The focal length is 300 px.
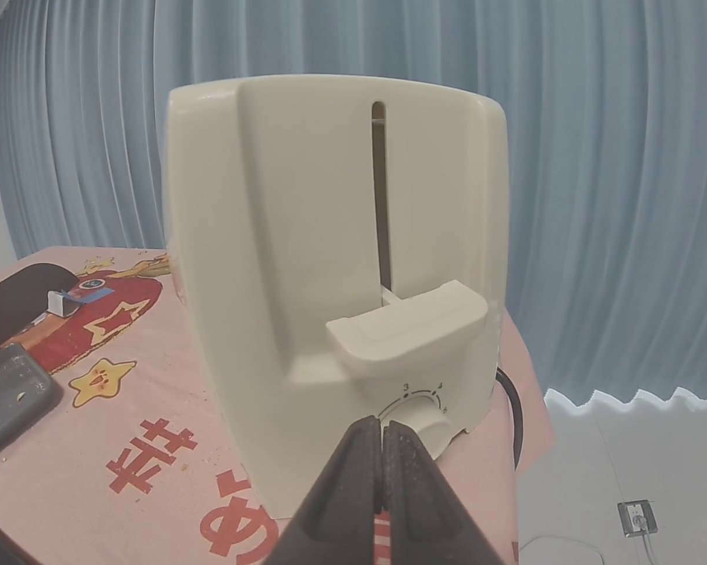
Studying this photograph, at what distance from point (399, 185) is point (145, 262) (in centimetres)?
53.1

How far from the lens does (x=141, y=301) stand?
32.7 centimetres

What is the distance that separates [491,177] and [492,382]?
10.3cm

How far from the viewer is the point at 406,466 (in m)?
0.069

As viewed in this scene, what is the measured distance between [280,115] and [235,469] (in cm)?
16.2

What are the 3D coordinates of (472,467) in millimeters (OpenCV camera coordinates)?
(57, 93, 130)

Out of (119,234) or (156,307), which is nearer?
(156,307)

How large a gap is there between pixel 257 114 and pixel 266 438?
95 mm

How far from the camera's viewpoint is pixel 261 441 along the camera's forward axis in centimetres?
9.3

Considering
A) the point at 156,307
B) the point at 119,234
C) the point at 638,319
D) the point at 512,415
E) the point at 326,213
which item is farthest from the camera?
the point at 119,234

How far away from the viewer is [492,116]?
0.098m

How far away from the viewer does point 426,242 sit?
102 millimetres

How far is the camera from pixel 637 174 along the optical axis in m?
0.587

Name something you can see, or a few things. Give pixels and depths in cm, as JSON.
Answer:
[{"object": "toaster", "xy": [293, 207], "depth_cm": 7.6}]

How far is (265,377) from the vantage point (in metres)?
0.086

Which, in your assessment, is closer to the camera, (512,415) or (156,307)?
(512,415)

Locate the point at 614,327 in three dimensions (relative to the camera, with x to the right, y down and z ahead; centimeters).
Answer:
(85.3, 16.0, 77.9)

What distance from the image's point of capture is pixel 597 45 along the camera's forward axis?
1.600ft
